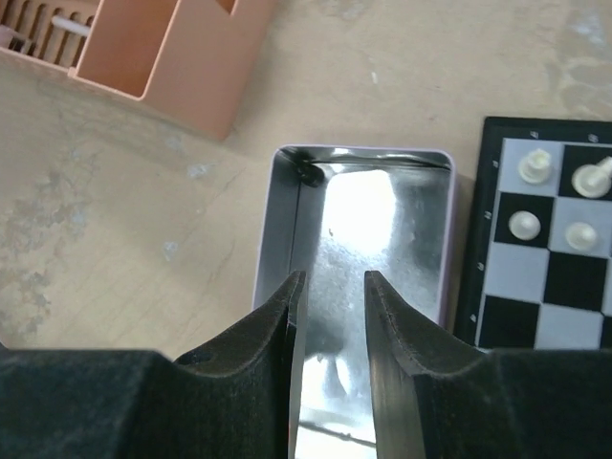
<question>Would lining up on the white square @ <569, 327> mean heading right?</question>
<answer>Yes</answer>
<question>How far forward, along the gripper's axis, is the board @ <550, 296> from the tips of the jaws? Round it.</question>
<answer>4 centimeters</answer>
<question>what sideways move puts the gripper in line with the board? Round it.</question>
<answer>Right by 12 centimeters</answer>
